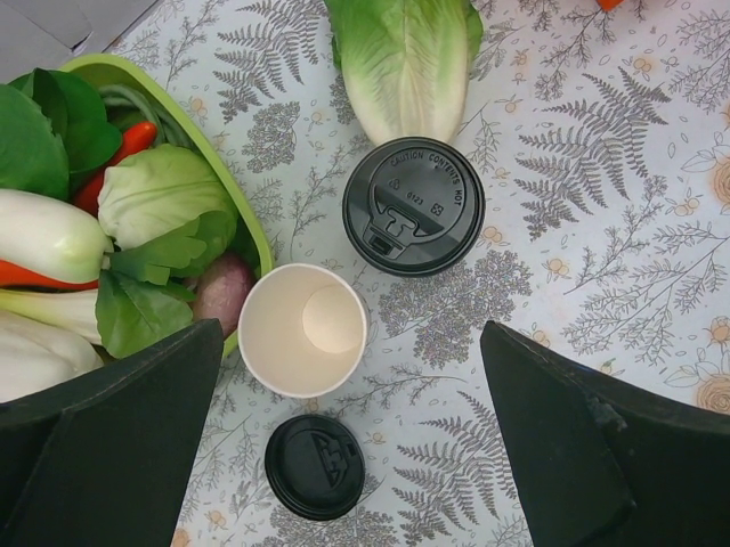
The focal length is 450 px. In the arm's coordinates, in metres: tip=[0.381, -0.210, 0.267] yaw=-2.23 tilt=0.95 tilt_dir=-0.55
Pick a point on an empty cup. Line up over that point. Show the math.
Empty cup: at (305, 331)
Going straight down, the gripper lands at: (398, 316)
Error right in the picture ≈ -0.083 m
Error up in the picture ≈ -0.014 m
Picture right, in the arm's axes = (cos(yaw), sin(yaw)) = (cos(-2.23), sin(-2.23)) = (-0.612, -0.790)
Picture up, in the arm's axes = (-sin(yaw), cos(yaw)) = (0.790, -0.612)
Move = error right × picture right + error up × picture up = -0.083 × (-0.612, -0.790) + (-0.014) × (0.790, -0.612) = (0.040, 0.074) m
Goal = tip + move = (0.381, -0.210) + (0.040, 0.074) = (0.421, -0.136) m
Length of the move = √(0.040² + 0.074²) = 0.084 m
Lined up before the move (within 0.02 m)? 0.084 ≥ 0.02, so no
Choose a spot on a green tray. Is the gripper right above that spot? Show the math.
Green tray: at (253, 222)
Going straight down, the gripper lands at: (398, 316)
Error right in the picture ≈ -0.102 m
Error up in the picture ≈ 0.070 m
Picture right, in the arm's axes = (cos(yaw), sin(yaw)) = (cos(-2.23), sin(-2.23)) = (-0.612, -0.790)
Picture up, in the arm's axes = (-sin(yaw), cos(yaw)) = (0.790, -0.612)
Move = error right × picture right + error up × picture up = -0.102 × (-0.612, -0.790) + 0.070 × (0.790, -0.612) = (0.118, 0.038) m
Goal = tip + move = (0.381, -0.210) + (0.118, 0.038) = (0.499, -0.172) m
Length of the move = √(0.118² + 0.038²) = 0.124 m
Lined up (within 0.02 m)? 0.124 ≥ 0.02, so no
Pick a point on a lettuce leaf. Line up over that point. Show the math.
Lettuce leaf: at (405, 58)
Going straight down, the gripper lands at: (398, 316)
Error right in the picture ≈ 0.011 m
Error up in the picture ≈ 0.180 m
Picture right, in the arm's axes = (cos(yaw), sin(yaw)) = (cos(-2.23), sin(-2.23)) = (-0.612, -0.790)
Picture up, in the arm's axes = (-sin(yaw), cos(yaw)) = (0.790, -0.612)
Move = error right × picture right + error up × picture up = 0.011 × (-0.612, -0.790) + 0.180 × (0.790, -0.612) = (0.135, -0.119) m
Goal = tip + move = (0.381, -0.210) + (0.135, -0.119) = (0.516, -0.329) m
Length of the move = √(0.135² + (-0.119)²) = 0.180 m
Lined up before the move (within 0.02 m)? 0.180 ≥ 0.02, so no
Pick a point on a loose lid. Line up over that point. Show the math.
Loose lid: at (316, 465)
Going straight down, the gripper lands at: (398, 316)
Error right in the picture ≈ -0.073 m
Error up in the picture ≈ -0.133 m
Picture right, in the arm's axes = (cos(yaw), sin(yaw)) = (cos(-2.23), sin(-2.23)) = (-0.612, -0.790)
Picture up, in the arm's axes = (-sin(yaw), cos(yaw)) = (0.790, -0.612)
Move = error right × picture right + error up × picture up = -0.073 × (-0.612, -0.790) + (-0.133) × (0.790, -0.612) = (-0.060, 0.139) m
Goal = tip + move = (0.381, -0.210) + (-0.060, 0.139) = (0.321, -0.071) m
Length of the move = √((-0.060)² + 0.139²) = 0.151 m
Lined up before the move (within 0.02 m)? 0.151 ≥ 0.02, so no
